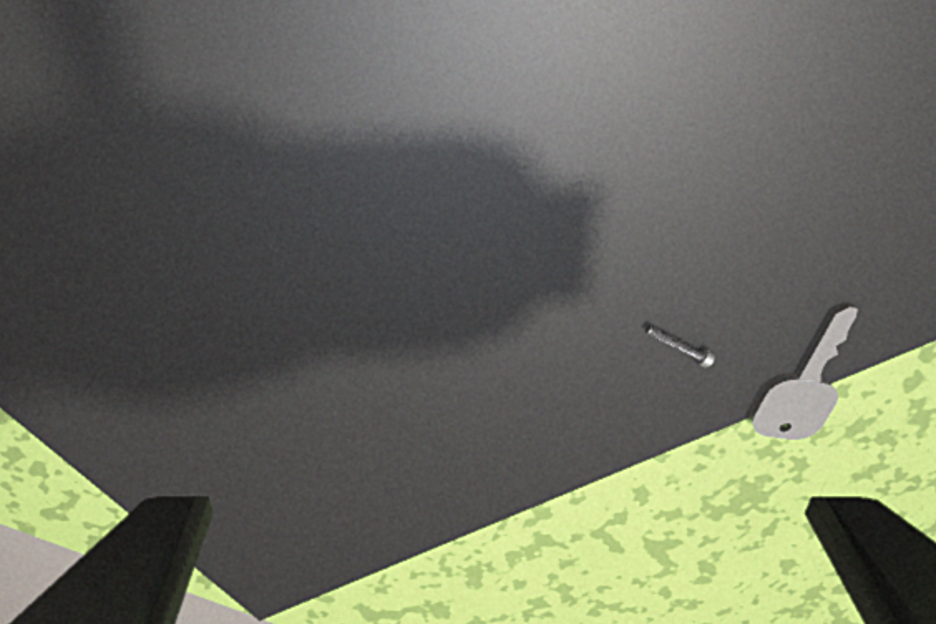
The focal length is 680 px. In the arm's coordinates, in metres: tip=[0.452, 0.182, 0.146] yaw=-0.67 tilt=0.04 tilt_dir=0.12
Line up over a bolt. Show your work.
Bolt: at (697, 354)
Spot straight below the gripper: (467, 226)
Offset right in the image ≈ 0.073 m
Offset up in the image ≈ -0.043 m
Image right, in the arm's axes = (cos(yaw), sin(yaw)) = (cos(-0.67), sin(-0.67)) = (0.784, -0.621)
Image up, in the arm's axes = (-sin(yaw), cos(yaw)) = (0.621, 0.784)
Move = offset right * image right + offset up * image up = 0.073 * (0.784, -0.621) + (-0.043) * (0.621, 0.784) = (0.031, -0.079) m
New position = tip + move = (0.452, 0.182) + (0.031, -0.079) = (0.483, 0.103) m
Length of the move = sqrt(0.031^2 + (-0.079)^2) = 0.085 m
Lined up before the move (within 0.02 m)? 0.085 >= 0.02, so no
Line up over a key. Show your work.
Key: at (804, 389)
Spot straight below the gripper: (467, 226)
Offset right in the image ≈ 0.109 m
Offset up in the image ≈ -0.058 m
Image right, in the arm's axes = (cos(yaw), sin(yaw)) = (cos(-0.67), sin(-0.67)) = (0.784, -0.621)
Image up, in the arm's axes = (-sin(yaw), cos(yaw)) = (0.621, 0.784)
Move = offset right * image right + offset up * image up = 0.109 * (0.784, -0.621) + (-0.058) * (0.621, 0.784) = (0.049, -0.113) m
New position = tip + move = (0.452, 0.182) + (0.049, -0.113) = (0.501, 0.069) m
Length of the move = sqrt(0.049^2 + (-0.113)^2) = 0.123 m
Lined up before the move (within 0.02 m)? 0.123 >= 0.02, so no
